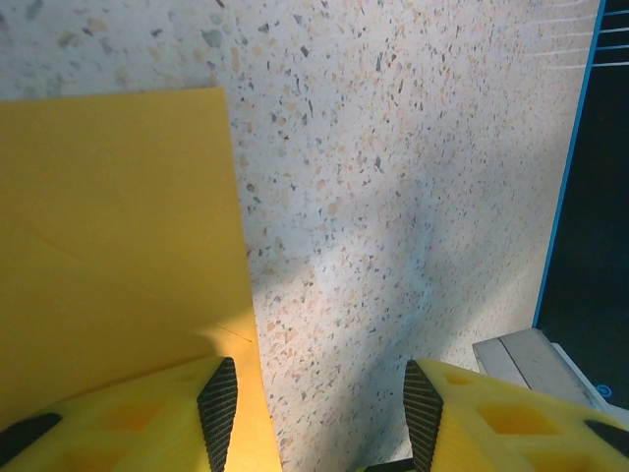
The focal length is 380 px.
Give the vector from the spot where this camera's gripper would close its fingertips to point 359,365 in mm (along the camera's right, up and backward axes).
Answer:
(17, -18, -62)

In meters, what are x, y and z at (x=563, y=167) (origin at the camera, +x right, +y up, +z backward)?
(0.277, 0.075, -0.420)

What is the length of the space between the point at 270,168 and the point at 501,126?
187 millimetres

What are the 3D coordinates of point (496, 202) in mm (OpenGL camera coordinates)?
(121, 22, -253)

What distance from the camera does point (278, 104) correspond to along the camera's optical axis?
0.094 meters

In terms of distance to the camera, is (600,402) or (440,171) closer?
(600,402)

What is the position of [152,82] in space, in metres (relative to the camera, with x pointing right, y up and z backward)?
(-0.030, 0.028, -0.070)

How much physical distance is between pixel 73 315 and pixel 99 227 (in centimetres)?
1.6

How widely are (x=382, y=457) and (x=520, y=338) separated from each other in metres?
0.109

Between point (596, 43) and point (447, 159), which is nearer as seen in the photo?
point (447, 159)

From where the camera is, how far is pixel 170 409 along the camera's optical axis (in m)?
0.064

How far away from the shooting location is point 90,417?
62mm

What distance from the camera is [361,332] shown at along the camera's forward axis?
0.494ft

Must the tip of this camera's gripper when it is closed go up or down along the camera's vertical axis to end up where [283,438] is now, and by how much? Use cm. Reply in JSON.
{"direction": "down", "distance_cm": 3.3}

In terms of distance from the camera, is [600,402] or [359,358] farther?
[359,358]

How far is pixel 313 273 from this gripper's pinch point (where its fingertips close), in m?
0.034

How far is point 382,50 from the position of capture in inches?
4.80

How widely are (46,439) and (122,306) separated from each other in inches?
0.94

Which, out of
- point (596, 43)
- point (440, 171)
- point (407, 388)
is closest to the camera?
point (407, 388)

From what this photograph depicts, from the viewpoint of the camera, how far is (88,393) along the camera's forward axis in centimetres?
7.1

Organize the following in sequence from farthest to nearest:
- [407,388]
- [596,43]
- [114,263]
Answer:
[596,43], [407,388], [114,263]

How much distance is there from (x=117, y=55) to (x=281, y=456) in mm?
124

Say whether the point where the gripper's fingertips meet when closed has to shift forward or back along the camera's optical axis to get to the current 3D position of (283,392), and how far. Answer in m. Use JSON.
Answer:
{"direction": "forward", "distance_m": 0.027}

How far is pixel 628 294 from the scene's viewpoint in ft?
1.611

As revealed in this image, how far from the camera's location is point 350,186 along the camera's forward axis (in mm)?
124

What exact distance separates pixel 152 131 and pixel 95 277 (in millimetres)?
29

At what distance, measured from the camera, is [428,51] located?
144 millimetres
